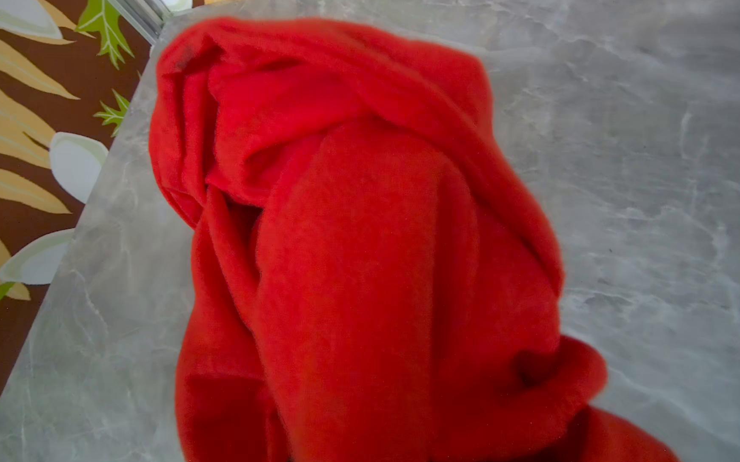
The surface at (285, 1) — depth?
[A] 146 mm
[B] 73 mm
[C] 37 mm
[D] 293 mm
D

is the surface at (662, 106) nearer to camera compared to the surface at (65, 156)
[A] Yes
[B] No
A

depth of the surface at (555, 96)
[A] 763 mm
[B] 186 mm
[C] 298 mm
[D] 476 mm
B

